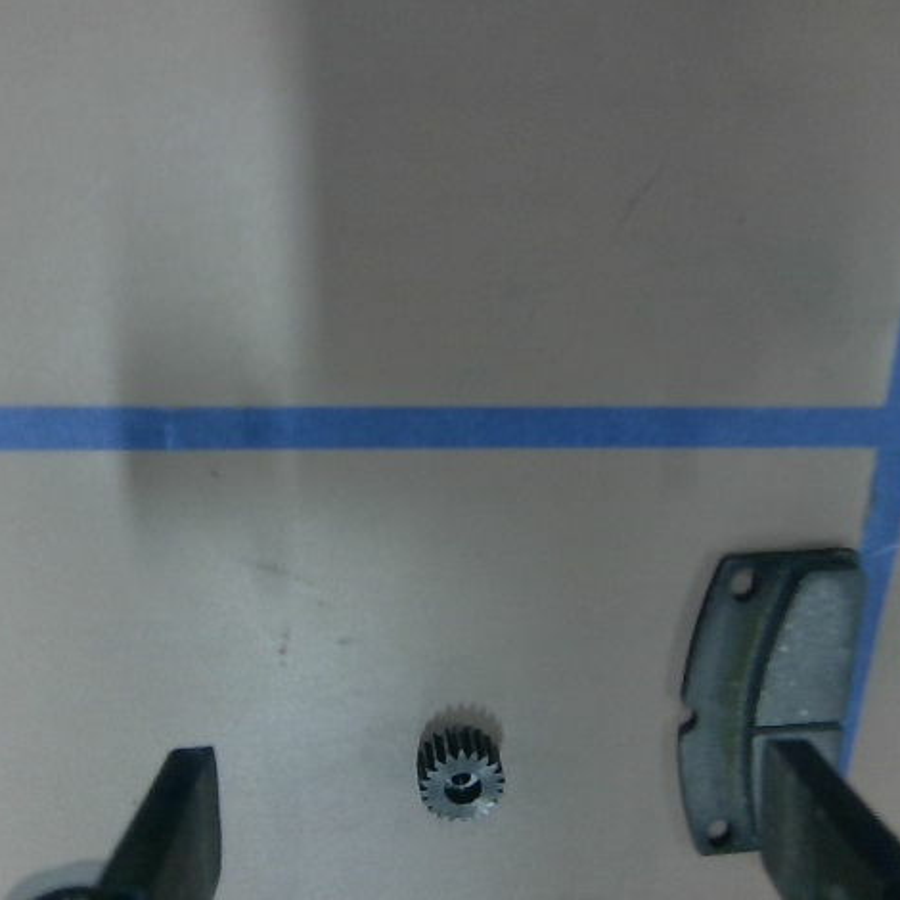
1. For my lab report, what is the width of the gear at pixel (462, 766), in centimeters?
Best guess: 2.1 centimeters.
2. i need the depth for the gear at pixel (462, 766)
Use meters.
0.219 meters.
